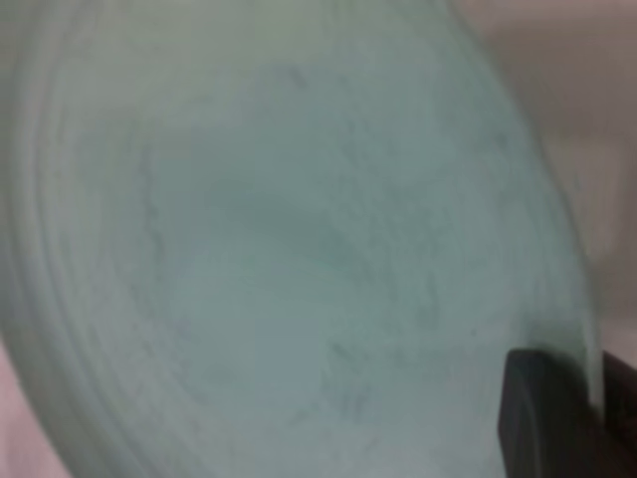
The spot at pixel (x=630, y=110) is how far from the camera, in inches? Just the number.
5.4
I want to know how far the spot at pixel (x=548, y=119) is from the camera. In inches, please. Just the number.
5.9
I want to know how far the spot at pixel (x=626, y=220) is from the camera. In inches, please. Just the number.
5.5
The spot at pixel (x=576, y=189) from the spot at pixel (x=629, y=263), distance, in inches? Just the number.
0.8
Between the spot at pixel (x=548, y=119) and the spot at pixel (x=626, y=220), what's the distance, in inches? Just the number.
1.2
